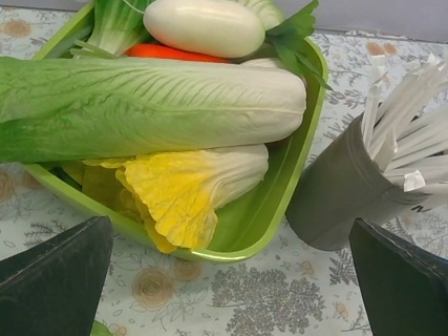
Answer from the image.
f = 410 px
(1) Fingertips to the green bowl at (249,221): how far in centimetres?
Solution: 30.4
